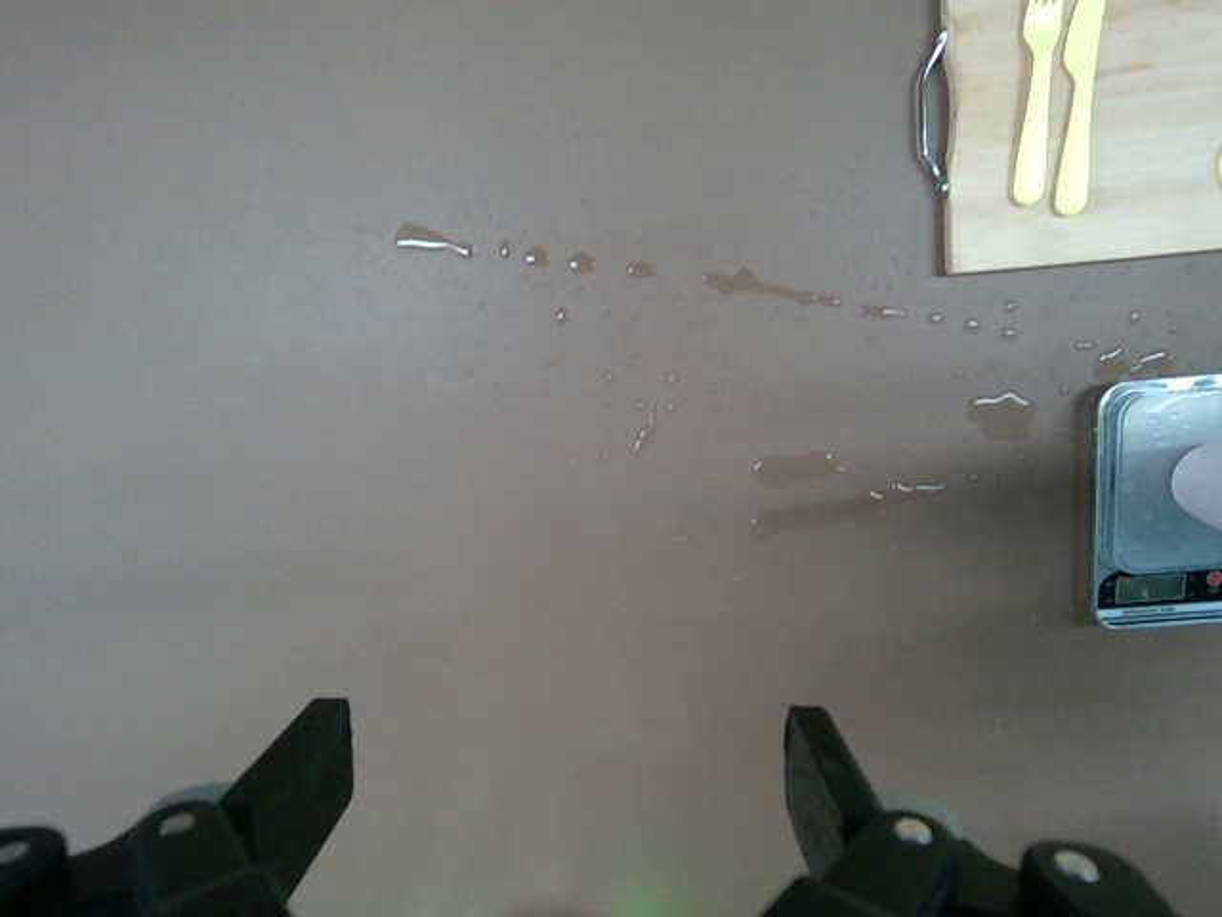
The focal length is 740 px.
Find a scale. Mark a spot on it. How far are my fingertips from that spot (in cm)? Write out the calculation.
Where the fingertips would meet: pixel (570, 746), depth ≈ 16.4 cm
Scale: pixel (1156, 553), depth ≈ 57.4 cm
Ahead = object depth - fingertip depth = 57.4 - 16.4 = 41.0 cm
Right of the fingertips ≈ 43.3 cm
Down from the fingertips ≈ 0.5 cm
Total distance = √(ahead² + right² + down²) = √(41.0² + 43.3² + 0.5²) = 59.6 cm
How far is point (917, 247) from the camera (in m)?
0.575
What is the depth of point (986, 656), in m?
0.636
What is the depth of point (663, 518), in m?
0.624
